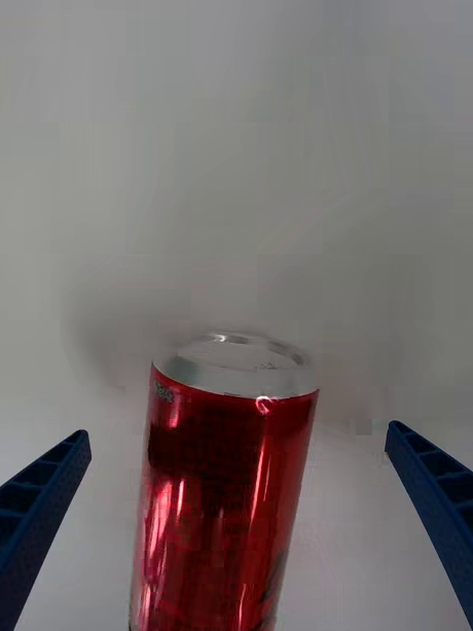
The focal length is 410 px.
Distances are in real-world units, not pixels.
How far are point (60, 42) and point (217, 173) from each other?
0.080 meters

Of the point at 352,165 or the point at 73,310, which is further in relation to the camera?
the point at 73,310

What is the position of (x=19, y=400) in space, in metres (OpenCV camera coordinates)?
(-0.098, 0.039, 0.181)

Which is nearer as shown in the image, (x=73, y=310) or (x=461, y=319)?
(x=461, y=319)

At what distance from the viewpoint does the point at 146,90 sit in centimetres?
14.9

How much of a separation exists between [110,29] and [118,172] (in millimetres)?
51

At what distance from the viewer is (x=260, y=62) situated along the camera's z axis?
0.458ft

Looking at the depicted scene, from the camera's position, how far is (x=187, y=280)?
15.6 centimetres

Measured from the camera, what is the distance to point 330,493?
15.5 centimetres

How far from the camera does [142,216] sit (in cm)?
15.6

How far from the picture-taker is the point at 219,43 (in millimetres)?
142

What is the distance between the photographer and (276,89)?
0.140m

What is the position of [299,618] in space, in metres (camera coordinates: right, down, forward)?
(0.027, 0.127, 0.166)

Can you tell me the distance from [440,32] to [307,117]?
0.152 ft

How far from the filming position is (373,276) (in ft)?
0.463

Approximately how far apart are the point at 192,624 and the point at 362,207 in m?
0.143
